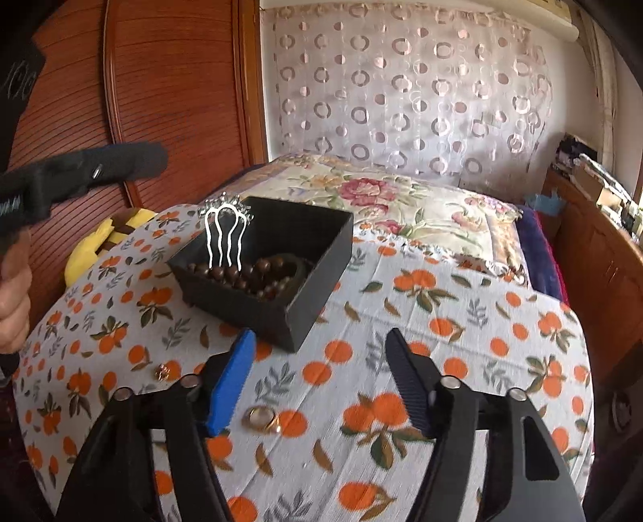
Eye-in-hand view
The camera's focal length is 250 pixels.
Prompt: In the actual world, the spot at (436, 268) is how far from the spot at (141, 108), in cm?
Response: Approximately 103.5 cm.

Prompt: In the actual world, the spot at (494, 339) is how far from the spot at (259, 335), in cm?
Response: Approximately 20.7 cm.

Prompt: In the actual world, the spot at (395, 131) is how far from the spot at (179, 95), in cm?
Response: Approximately 155.5 cm.

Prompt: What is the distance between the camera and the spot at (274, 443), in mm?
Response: That's 131 mm.

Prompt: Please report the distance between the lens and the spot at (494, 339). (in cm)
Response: About 17.7 cm from the camera.

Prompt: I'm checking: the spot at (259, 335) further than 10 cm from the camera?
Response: yes

